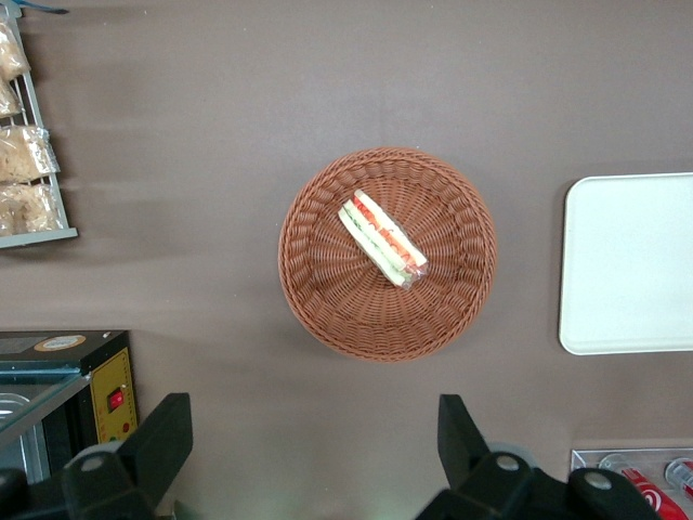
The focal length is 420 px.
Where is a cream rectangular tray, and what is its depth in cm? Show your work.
Position in the image: (629, 260)
Opposite edges: (625, 176), (625, 352)
Size in pixels = 352 − 176 = 176 px
Real size ≈ 26.4 cm
Distance from the camera = focal length × real size ÷ size in pixels = 420 × 26.4 ÷ 176 = 63.0 cm
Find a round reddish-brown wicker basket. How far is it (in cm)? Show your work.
Position in the image: (326, 304)
Opposite edges: (278, 254), (496, 254)
Size in pixels = 496 − 278 = 218 px
Real size ≈ 29.0 cm
Distance from the camera = focal length × real size ÷ size in pixels = 420 × 29.0 ÷ 218 = 55.9 cm
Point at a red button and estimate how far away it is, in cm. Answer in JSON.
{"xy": [116, 400], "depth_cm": 59.7}
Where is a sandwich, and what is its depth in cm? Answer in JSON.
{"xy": [381, 239], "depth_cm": 51.9}
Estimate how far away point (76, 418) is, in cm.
53.0
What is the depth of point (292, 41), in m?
0.566
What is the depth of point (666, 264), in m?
0.611
